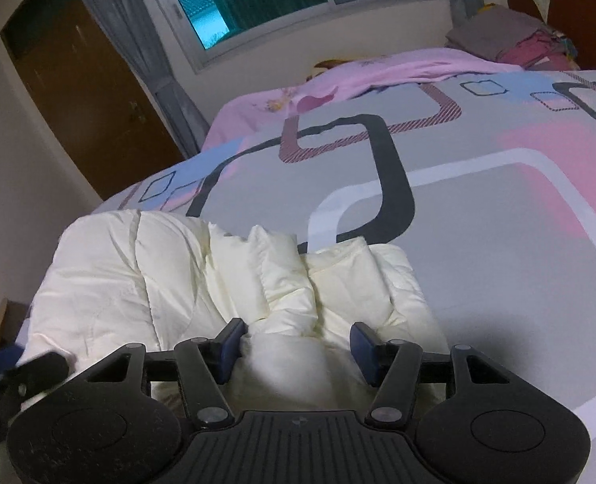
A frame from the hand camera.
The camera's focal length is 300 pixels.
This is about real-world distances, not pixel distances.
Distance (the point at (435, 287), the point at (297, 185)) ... 18.3 cm
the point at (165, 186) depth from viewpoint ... 44.7 cm
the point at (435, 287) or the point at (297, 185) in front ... The point at (435, 287)
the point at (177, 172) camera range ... 47.4 cm
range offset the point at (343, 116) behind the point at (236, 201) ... 7.5 cm
